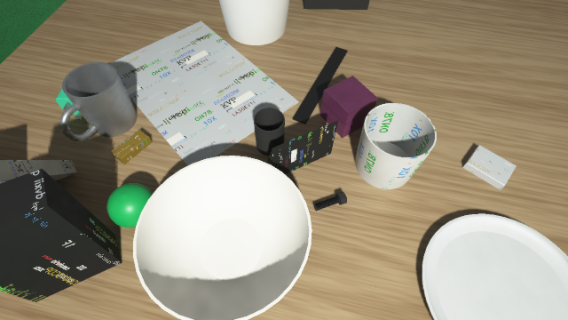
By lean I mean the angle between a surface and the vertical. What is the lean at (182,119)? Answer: ~90°
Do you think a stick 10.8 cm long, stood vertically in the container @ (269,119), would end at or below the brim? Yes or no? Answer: no
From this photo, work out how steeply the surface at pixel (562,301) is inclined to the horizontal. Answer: ~0°
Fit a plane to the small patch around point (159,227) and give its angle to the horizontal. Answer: ~60°
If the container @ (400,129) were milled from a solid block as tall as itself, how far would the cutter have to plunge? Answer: ~7.8 cm
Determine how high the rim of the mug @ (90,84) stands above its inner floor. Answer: ~8.5 cm
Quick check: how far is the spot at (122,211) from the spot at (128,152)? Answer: ~11.8 cm
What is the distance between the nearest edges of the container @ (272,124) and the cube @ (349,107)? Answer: ~7.9 cm
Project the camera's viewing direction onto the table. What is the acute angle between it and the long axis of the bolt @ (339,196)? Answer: ~68°
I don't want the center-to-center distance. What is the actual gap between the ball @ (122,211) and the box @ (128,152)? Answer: ~6.1 cm
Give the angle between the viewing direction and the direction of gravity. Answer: ~34°
